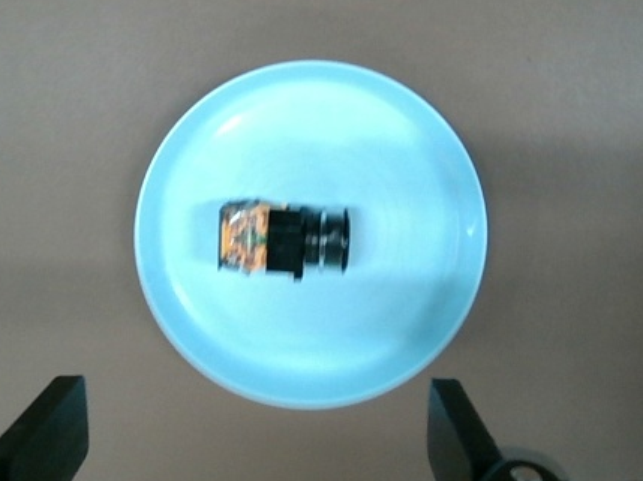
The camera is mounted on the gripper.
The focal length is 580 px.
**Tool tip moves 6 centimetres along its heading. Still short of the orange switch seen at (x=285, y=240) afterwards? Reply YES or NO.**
YES

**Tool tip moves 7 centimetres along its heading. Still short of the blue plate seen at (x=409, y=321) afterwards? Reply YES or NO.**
YES

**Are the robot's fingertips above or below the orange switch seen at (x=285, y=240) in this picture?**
below

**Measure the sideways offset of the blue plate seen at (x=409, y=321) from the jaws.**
right 2.9 inches

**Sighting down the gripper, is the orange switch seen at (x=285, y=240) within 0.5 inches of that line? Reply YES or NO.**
NO

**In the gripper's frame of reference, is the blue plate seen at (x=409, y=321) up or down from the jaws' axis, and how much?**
down 1.0 inches

